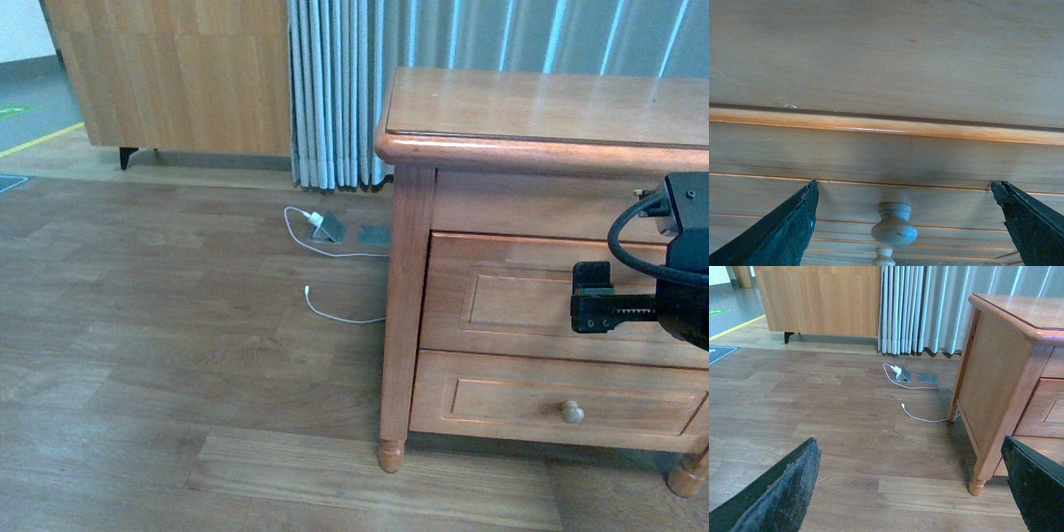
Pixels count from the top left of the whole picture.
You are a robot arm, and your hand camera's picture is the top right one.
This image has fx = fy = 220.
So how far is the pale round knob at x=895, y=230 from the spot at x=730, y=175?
I get 8.3 centimeters.
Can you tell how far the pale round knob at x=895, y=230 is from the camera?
The camera is 11.1 centimeters from the pale round knob at x=895, y=230.
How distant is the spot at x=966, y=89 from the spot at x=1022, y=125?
Straight line: 2.5 centimeters.
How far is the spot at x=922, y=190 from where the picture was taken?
Depth: 10.7 centimeters.
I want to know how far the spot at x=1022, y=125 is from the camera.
It's 7.0 centimeters away.
